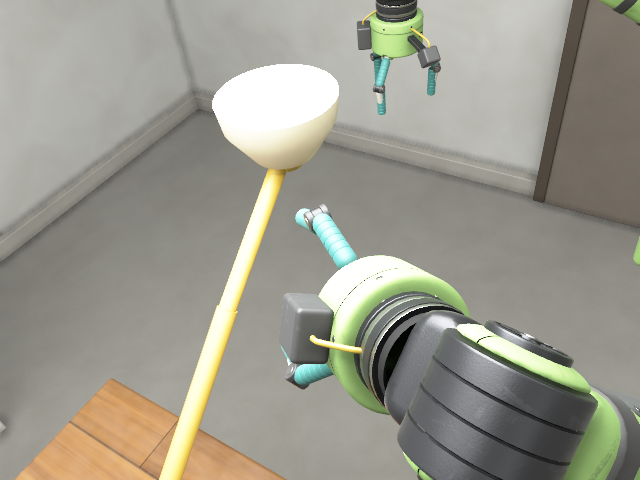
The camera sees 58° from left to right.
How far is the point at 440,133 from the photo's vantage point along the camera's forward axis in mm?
2798

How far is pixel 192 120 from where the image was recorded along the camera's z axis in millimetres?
3492

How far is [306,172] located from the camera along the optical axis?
3001mm

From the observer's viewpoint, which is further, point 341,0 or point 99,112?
point 99,112

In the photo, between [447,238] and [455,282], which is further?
[447,238]

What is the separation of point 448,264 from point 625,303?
2.241 feet

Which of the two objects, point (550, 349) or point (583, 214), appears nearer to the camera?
point (550, 349)

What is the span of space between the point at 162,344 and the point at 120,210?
943 mm

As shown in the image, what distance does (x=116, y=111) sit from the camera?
3.110 meters

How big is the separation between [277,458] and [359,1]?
1.937 metres

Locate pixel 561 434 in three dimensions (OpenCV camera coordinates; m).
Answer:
(0.087, 0.070, 0.208)

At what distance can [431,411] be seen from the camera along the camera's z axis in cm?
22.3

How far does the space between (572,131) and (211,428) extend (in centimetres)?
182.1

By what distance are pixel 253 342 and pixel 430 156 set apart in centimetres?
130.0

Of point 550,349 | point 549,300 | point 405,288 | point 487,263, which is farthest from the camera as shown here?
point 487,263

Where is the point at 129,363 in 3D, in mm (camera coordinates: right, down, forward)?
(-740, 480, 2232)

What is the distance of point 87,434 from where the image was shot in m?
1.154

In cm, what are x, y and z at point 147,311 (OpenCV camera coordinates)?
(-72.6, 30.1, 241.6)

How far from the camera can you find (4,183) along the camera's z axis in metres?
2.680

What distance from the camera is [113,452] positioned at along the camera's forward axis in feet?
3.675

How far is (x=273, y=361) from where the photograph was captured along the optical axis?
7.124 feet

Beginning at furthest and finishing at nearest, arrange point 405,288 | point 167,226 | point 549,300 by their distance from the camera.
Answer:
point 167,226 → point 549,300 → point 405,288

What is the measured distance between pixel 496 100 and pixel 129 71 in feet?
6.298
